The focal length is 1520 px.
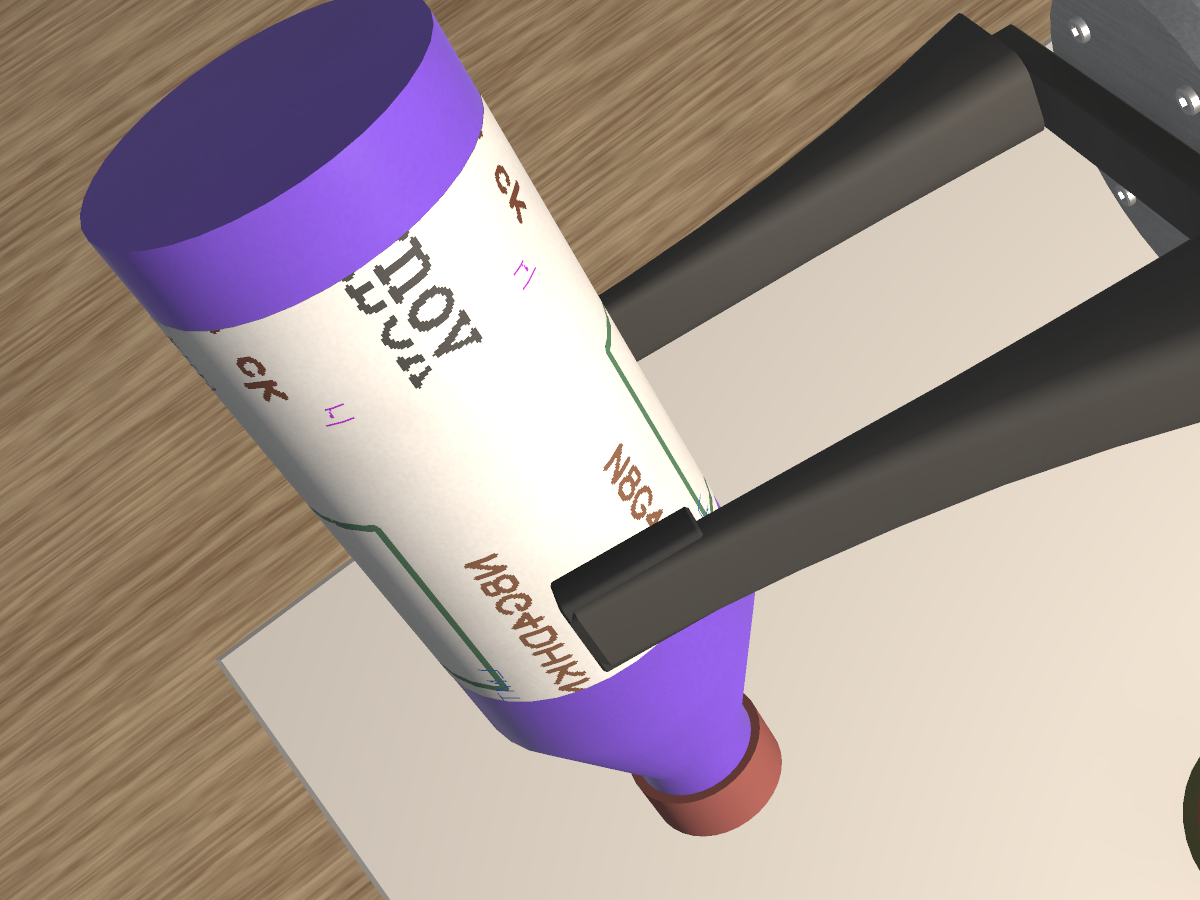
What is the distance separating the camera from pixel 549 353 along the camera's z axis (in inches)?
9.13

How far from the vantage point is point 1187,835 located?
513 mm

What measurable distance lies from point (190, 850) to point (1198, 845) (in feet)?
3.07

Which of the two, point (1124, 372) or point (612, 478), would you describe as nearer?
point (1124, 372)

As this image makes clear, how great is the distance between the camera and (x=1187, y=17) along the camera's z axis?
23.6 centimetres

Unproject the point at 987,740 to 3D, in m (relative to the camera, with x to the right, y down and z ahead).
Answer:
(0.133, 0.100, 0.524)

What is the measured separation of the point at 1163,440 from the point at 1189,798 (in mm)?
125

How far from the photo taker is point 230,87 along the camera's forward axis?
0.768 ft

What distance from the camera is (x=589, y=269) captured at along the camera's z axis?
53.44 inches

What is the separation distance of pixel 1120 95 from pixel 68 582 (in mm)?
1178

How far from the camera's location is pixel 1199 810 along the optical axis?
0.50 m

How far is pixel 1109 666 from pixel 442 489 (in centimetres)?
36.4

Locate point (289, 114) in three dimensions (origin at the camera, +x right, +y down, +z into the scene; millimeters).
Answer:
(-44, -48, 216)

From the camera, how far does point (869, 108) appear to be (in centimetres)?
30.3

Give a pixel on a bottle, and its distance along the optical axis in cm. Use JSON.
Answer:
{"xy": [432, 379], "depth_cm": 22.1}

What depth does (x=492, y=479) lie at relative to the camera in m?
0.23

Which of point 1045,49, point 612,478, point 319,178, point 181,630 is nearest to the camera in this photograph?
point 319,178

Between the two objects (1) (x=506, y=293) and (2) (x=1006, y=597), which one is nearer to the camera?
(1) (x=506, y=293)
